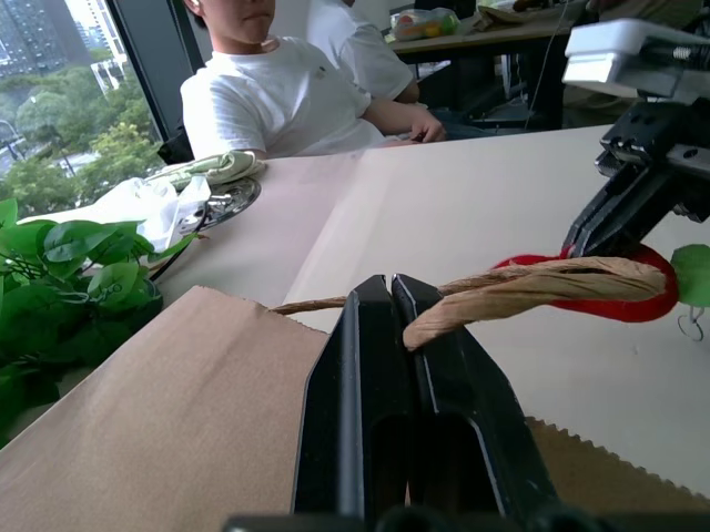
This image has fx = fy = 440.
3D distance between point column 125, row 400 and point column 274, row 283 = 0.283 m
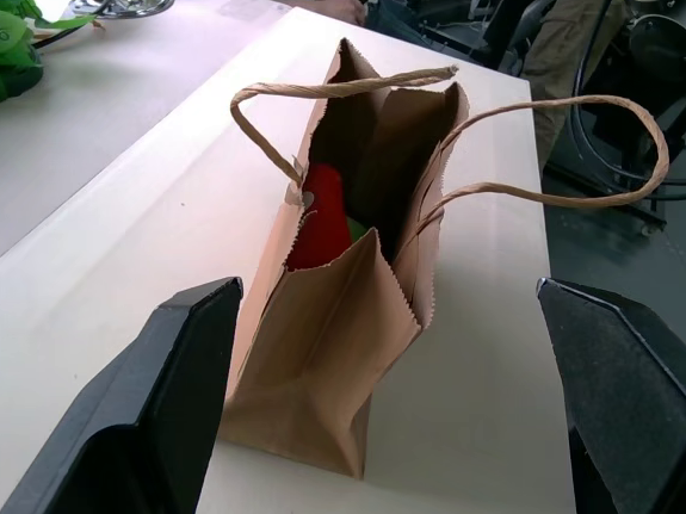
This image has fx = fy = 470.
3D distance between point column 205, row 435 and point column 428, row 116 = 0.216 m
